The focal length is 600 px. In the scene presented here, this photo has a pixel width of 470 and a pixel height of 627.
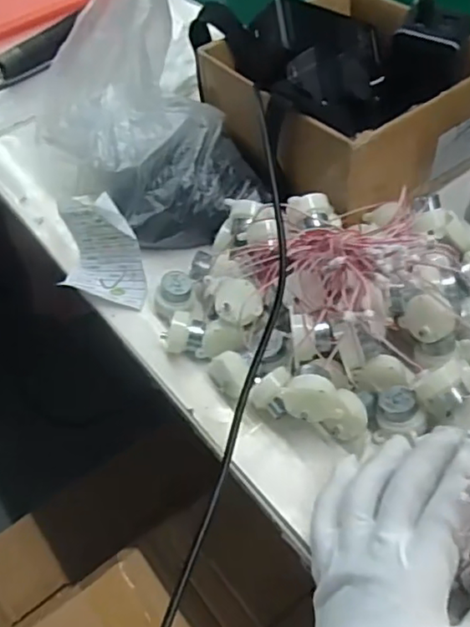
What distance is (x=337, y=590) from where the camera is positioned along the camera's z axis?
312mm

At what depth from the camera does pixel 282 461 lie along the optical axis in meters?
0.395

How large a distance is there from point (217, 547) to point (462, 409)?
1.011 ft

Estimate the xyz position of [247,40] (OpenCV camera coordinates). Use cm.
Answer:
(1.2, -24.8, 54.0)

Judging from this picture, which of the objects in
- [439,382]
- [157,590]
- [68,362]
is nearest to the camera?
[439,382]

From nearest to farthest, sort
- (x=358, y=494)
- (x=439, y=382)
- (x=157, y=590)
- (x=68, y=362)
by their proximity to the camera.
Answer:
(x=358, y=494) → (x=439, y=382) → (x=157, y=590) → (x=68, y=362)

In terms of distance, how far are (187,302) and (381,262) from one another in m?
0.193

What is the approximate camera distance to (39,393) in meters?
1.072

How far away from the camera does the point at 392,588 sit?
0.282 metres

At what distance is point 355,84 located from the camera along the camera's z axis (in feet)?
1.715

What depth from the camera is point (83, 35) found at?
1.812ft

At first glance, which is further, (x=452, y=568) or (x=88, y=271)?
(x=88, y=271)

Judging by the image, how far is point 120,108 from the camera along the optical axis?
1.729ft

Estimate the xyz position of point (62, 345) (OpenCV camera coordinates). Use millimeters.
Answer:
(-312, 58, 1076)

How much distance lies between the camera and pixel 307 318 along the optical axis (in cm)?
39.4

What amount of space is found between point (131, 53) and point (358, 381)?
353 mm

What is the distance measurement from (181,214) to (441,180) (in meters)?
0.234

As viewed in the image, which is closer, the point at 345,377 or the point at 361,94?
the point at 345,377

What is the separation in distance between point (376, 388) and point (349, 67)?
29.2 cm

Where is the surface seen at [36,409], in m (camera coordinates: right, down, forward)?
(-0.355, 0.171, 1.065)

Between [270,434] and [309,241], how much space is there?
136mm

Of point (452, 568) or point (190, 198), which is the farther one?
point (190, 198)

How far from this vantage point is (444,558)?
28.4 centimetres
